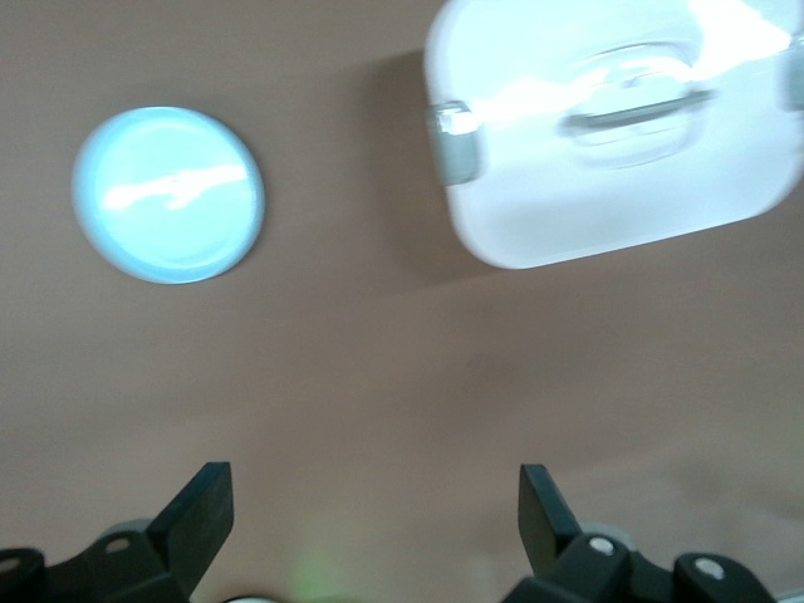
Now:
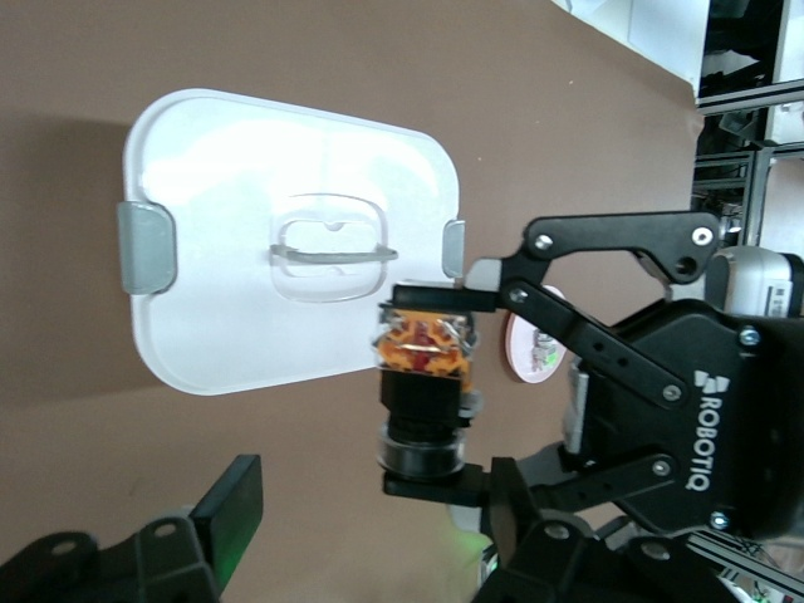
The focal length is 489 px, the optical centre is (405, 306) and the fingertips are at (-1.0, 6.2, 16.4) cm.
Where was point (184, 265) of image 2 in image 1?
[488, 152]
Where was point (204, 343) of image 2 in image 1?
[514, 220]
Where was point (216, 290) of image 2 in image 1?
[519, 170]
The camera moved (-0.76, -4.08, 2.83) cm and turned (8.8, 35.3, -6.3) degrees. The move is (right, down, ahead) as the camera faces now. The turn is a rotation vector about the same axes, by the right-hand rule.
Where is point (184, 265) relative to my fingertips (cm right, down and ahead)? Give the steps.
In image 1: (488, 152)
Lens distortion: small
With the camera's turn undone = (488, 152) rotated by (-8.8, -35.3, 6.3) degrees = (187, 217)
Shift in y = 217 - 265 = -48 px
Pixels from centre = 217 - 306 = -89 px
Depth = (focal length * move down - pixels from centre * move ahead) / shift = (489 * (-4.08) - (-89) * 2.83) / (-48) = (-1995.12 - (-251.87)) / (-48) = -1743.25 / (-48) = 36.3 cm
Right of the camera ~ -16.6 cm
Down from the camera ~ -3.1 cm
Offset = (right, down, depth) - fingertips = (-16.6, -3.1, 36.3) - (-1.0, 6.2, 16.4) = (-15.6, -9.3, 19.9) cm
Between the fingers? no
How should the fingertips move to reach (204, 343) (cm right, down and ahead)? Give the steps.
In image 1: (514, 220)
Lens distortion: small
With the camera's turn undone = (514, 220) rotated by (-8.8, -35.3, 6.3) degrees = (206, 291)
Shift in y = 291 - 343 = -52 px
Pixels from centre = 291 - 306 = -15 px
Depth = (focal length * move down - pixels from centre * move ahead) / shift = (489 * (-4.08) - (-15) * 2.83) / (-52) = (-1995.12 - (-42.45)) / (-52) = -1952.67 / (-52) = 37.6 cm
Right of the camera ~ -15.7 cm
Down from the camera ~ 2.8 cm
Offset = (right, down, depth) - fingertips = (-15.7, 2.8, 37.6) - (-1.0, 6.2, 16.4) = (-14.7, -3.4, 21.2) cm
Between the fingers? no
